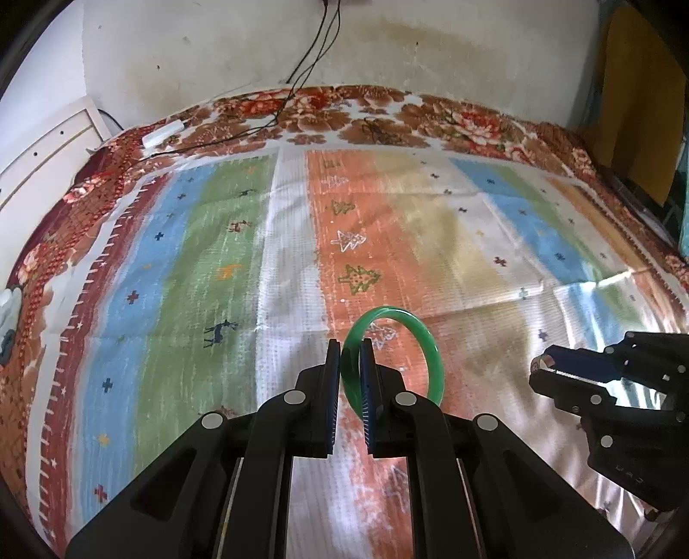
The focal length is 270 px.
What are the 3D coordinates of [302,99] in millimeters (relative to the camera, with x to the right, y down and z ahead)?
(-143, -569, 664)

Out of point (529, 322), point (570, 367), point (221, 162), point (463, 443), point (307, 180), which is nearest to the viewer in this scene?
point (463, 443)

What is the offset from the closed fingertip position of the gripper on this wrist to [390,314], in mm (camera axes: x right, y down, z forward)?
(22, -19, 7)

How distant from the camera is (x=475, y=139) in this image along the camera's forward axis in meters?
0.655

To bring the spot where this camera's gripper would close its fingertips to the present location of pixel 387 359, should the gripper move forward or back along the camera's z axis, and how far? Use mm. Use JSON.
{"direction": "forward", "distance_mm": 92}

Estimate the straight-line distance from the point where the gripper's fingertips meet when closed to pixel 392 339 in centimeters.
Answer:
11.4

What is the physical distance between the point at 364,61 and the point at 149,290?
0.875 metres

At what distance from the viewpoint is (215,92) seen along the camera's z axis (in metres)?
0.627

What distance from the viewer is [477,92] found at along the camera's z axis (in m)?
0.721

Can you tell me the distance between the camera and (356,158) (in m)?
0.480

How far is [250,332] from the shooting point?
22.8cm

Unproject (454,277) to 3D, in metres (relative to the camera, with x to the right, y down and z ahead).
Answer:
(0.121, -0.007, 0.287)

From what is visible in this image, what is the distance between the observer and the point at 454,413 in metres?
0.190

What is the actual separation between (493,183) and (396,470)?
0.542m

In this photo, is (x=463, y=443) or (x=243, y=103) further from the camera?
(x=243, y=103)

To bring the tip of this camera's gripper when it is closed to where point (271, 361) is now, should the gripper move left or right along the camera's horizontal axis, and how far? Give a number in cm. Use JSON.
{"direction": "left", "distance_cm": 6.5}

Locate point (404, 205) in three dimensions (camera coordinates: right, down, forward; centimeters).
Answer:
(8.3, -11.7, 37.8)

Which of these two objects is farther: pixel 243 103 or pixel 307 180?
pixel 243 103

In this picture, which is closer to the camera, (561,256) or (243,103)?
(561,256)

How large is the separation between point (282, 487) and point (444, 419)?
4.8 centimetres

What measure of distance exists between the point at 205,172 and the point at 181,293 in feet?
1.037

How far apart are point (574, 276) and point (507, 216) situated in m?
0.157

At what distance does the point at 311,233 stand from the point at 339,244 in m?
0.040

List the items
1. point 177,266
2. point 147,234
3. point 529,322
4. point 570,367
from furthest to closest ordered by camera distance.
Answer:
point 147,234 → point 177,266 → point 529,322 → point 570,367

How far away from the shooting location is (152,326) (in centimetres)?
21.9

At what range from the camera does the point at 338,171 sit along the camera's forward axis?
1.425 ft

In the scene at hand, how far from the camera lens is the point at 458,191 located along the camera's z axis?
0.425 metres
